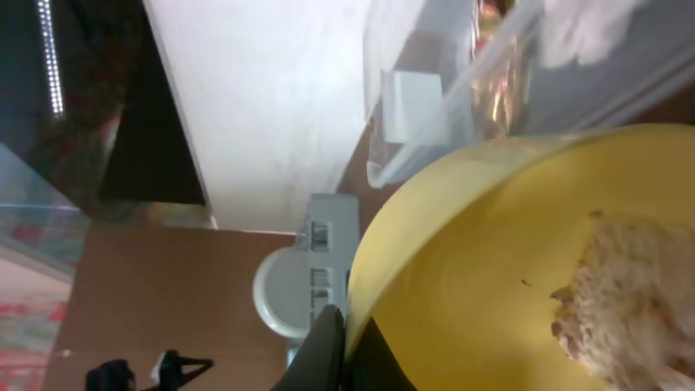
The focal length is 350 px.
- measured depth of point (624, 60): 189mm
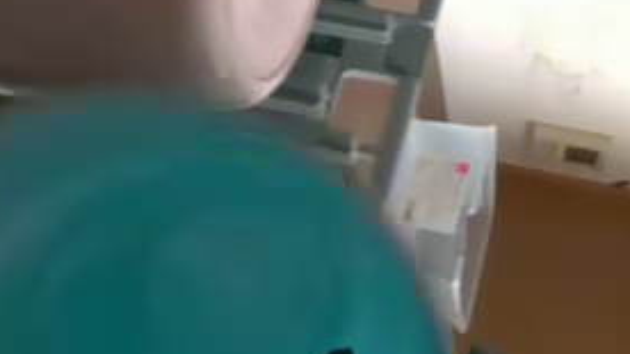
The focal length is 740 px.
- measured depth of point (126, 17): 126mm
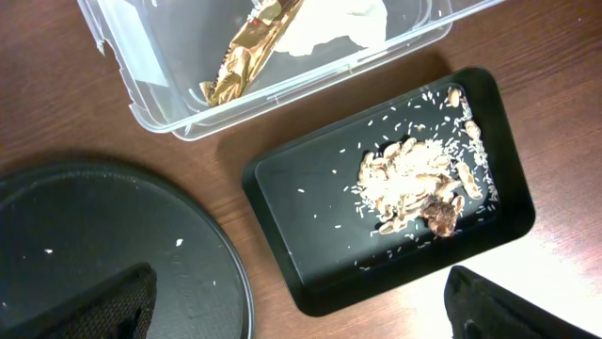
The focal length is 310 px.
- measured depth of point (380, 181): 342mm
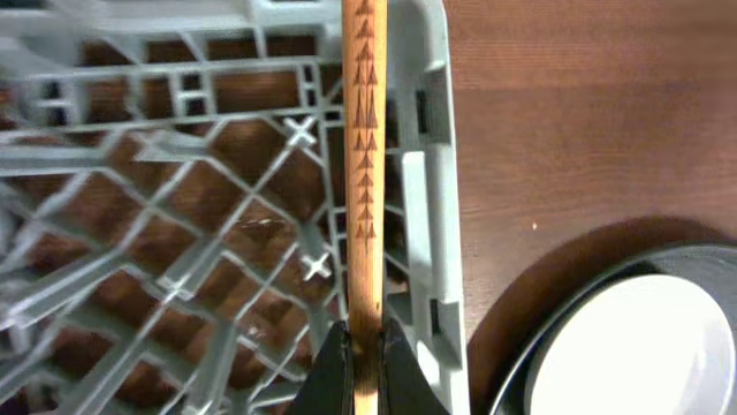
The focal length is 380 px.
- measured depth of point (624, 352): 305mm
